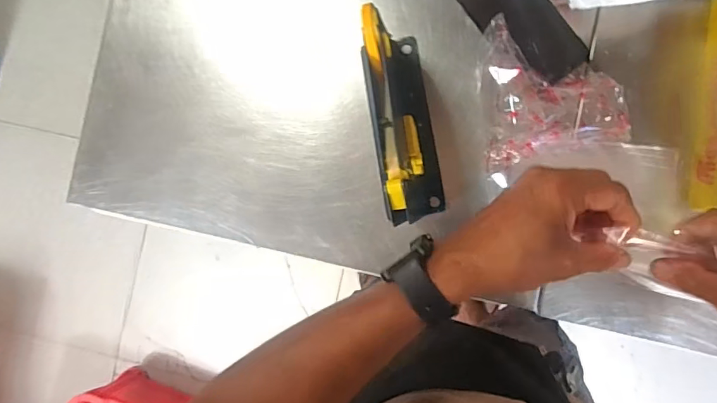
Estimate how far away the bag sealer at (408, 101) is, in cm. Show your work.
Opposite edges: (372, 3), (412, 223)
Actual size ≈ 23.7 cm
Size in the image = sqrt((412 - 372)^2 + (223 - 3)^2) = 224 px
Focal length ≈ 470 px
Depth = focal length * actual size / size in the image = 470 * 23.7 / 224 = 49.7 cm
